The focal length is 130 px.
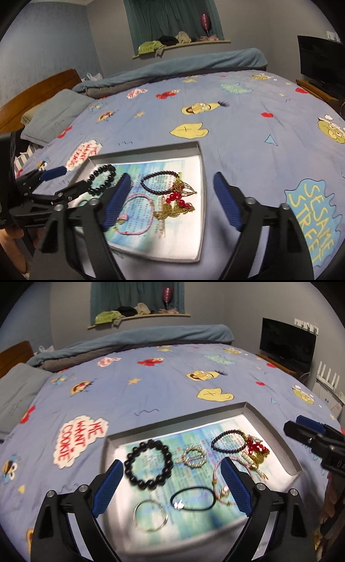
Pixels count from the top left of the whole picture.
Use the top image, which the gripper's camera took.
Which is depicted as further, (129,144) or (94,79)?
(94,79)

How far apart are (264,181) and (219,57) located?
99.3 cm

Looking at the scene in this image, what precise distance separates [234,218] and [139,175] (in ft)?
0.693

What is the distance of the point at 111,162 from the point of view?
30.2cm

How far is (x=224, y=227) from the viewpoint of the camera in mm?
134

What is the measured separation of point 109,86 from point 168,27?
78.56 inches

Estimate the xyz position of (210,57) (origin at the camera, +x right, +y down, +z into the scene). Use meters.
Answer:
(0.314, -0.657, 0.858)

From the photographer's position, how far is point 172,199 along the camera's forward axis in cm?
19.1

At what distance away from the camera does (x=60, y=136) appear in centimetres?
58.6

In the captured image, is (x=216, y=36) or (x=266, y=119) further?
(x=216, y=36)

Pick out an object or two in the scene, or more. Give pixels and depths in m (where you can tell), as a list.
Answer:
- black bracelet (101, 182)
- rolled blanket (172, 64): 0.938 m
- pink cord bracelet (138, 213)
- pillow (51, 116)
- purple bracelet (159, 182)

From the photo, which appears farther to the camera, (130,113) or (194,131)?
(130,113)

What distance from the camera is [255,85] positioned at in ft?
1.629

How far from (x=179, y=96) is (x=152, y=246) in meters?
0.577

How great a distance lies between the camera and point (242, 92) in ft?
1.502

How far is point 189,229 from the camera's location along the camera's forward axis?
147 mm

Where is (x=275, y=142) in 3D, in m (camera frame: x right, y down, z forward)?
(0.221, 0.003, 0.215)

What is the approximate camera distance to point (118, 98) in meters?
0.856
